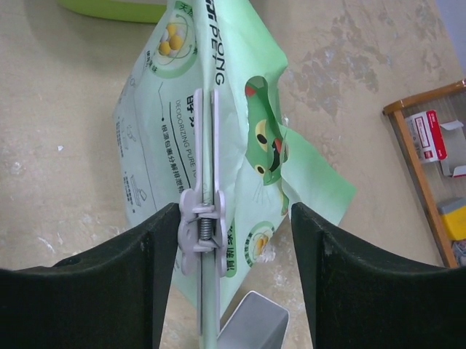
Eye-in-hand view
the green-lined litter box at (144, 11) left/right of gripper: left
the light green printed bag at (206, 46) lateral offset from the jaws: left: 0.018 meters
